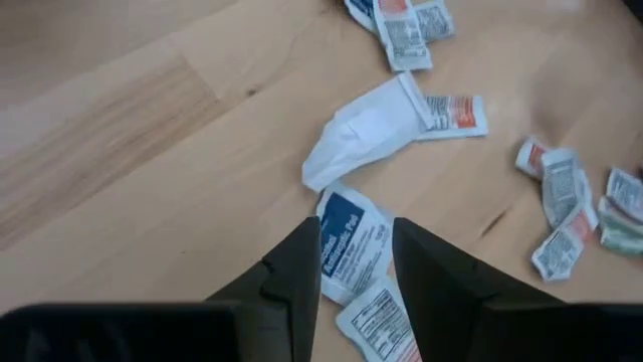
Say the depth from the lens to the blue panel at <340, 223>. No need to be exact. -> The z-distance from the camera to the blue panel at <340, 223> is 0.16 m.
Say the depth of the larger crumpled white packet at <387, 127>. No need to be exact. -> The z-distance from the camera to the larger crumpled white packet at <387, 127> is 0.18 m.
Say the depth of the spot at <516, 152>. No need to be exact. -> The z-distance from the camera to the spot at <516, 152> is 0.21 m.
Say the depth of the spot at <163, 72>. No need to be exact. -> The z-distance from the camera to the spot at <163, 72> is 0.15 m.
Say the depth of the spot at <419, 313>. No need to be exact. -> The z-distance from the camera to the spot at <419, 313> is 0.08 m.
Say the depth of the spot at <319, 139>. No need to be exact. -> The z-distance from the camera to the spot at <319, 139> is 0.16 m.
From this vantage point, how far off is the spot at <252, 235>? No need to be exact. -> The picture puts the spot at <252, 235> at a depth of 0.14 m.
